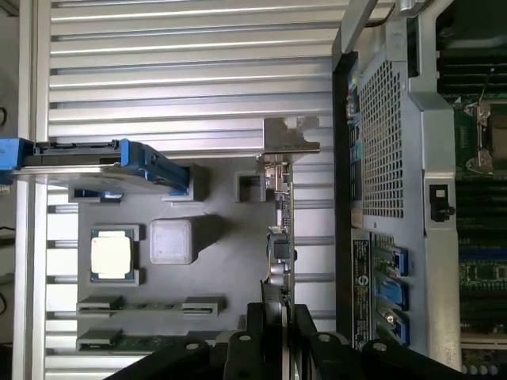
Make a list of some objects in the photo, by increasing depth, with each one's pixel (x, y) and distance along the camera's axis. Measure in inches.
white plastic box: [171, 241], 7.7 in
green RAM module: [493, 242], 12.0 in
green RAM module: [463, 211], 12.0 in
green RAM module: [465, 199], 12.0 in
green RAM module: [464, 223], 12.0 in
green motherboard: [473, 83], 12.2 in
gray parts tray: [213, 293], 13.0 in

